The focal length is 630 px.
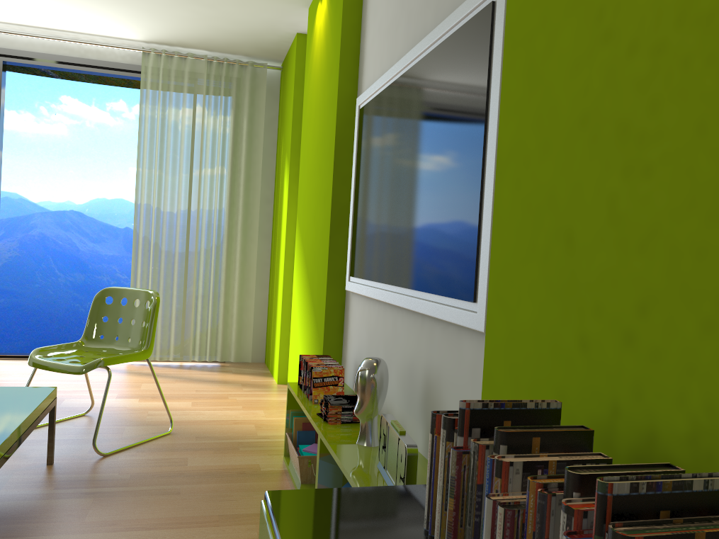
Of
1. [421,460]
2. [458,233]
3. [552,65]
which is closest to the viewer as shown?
[552,65]

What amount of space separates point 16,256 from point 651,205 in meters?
11.4

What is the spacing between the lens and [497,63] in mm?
1599

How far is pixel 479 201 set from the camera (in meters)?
1.66

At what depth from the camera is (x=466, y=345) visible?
5.81 feet

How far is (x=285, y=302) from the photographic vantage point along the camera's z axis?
4.73 metres

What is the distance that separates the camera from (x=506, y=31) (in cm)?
141

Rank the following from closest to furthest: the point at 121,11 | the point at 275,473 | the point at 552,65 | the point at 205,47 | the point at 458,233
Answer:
1. the point at 552,65
2. the point at 458,233
3. the point at 275,473
4. the point at 121,11
5. the point at 205,47

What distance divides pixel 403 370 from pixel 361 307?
0.66 metres

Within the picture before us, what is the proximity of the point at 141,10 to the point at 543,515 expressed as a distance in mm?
4595

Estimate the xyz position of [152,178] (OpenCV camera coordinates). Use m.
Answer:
(-1.71, -0.75, 5.21)

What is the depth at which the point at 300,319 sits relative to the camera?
3873mm

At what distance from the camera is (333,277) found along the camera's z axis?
3.18 meters

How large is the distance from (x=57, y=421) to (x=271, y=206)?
268 cm

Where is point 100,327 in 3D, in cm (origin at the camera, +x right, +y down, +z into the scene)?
(-143, 32, 348)

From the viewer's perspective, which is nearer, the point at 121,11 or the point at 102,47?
the point at 121,11

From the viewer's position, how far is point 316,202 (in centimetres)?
354

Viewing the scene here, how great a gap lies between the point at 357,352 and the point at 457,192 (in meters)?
1.30

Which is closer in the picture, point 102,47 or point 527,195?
point 527,195

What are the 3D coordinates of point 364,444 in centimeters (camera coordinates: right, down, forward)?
(2, 59, 212)

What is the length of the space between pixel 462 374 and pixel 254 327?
399 centimetres

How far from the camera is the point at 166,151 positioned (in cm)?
523
